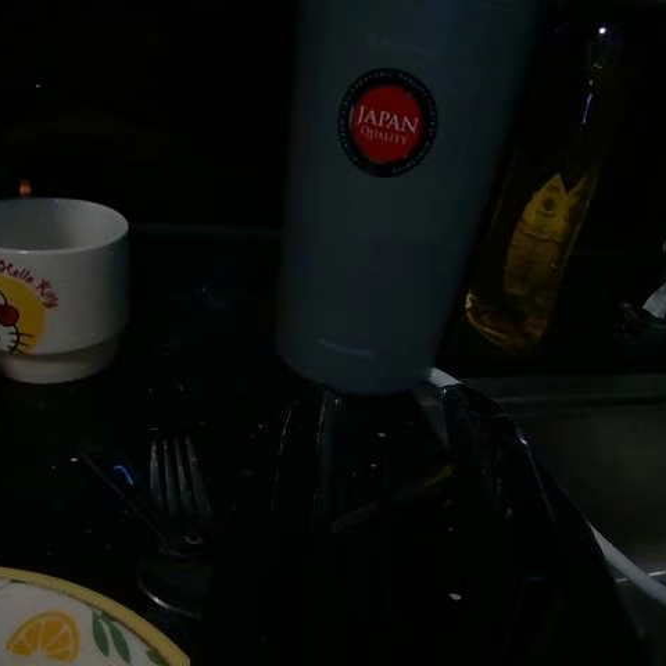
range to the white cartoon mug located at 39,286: 26.3cm
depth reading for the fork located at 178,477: 24.9cm
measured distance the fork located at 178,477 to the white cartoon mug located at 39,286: 11.0cm
